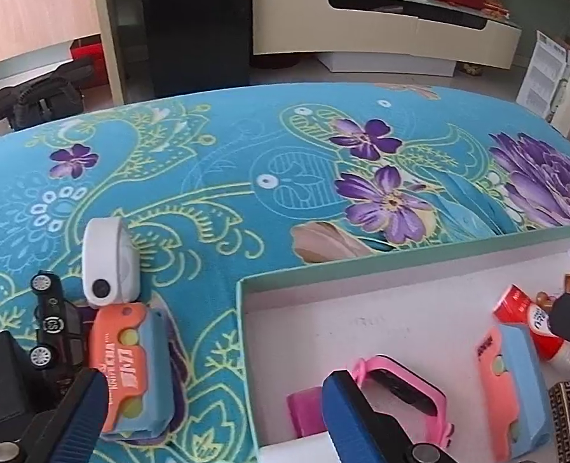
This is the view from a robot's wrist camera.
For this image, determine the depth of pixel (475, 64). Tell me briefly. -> 161.6 centimetres or so.
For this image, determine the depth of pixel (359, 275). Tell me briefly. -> 21.6 centimetres or so.
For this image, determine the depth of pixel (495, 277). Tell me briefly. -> 24.5 centimetres or so.
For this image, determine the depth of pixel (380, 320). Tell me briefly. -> 21.5 centimetres or so.
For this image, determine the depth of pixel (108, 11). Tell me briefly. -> 71.7 centimetres or so.
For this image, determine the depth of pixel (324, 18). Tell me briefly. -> 119.2 centimetres or so.
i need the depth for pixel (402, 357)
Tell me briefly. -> Around 20.1 centimetres.
